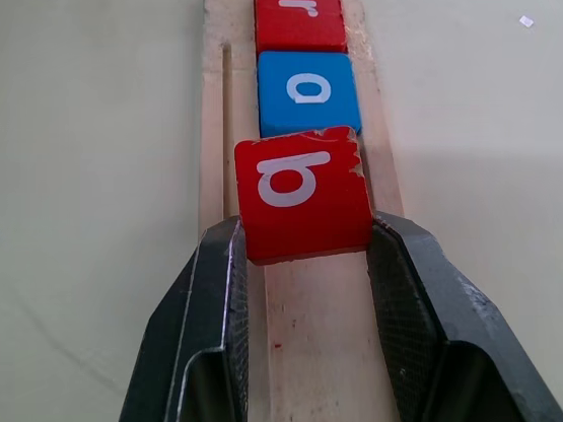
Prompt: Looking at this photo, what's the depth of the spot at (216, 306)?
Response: 6.4 cm

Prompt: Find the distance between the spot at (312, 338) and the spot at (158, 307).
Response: 5.3 cm

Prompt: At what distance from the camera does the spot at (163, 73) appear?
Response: 14.1 cm

